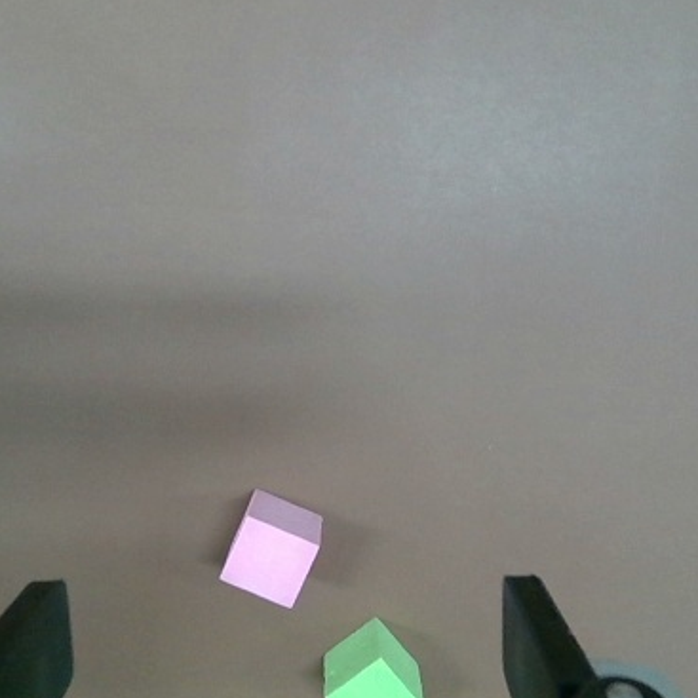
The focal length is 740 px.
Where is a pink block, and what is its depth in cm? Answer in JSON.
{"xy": [276, 544], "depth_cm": 58.1}
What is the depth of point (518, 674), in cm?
13.4
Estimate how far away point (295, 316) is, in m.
0.608
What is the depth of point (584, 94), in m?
0.572
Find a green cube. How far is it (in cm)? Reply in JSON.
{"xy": [373, 678], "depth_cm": 59.5}
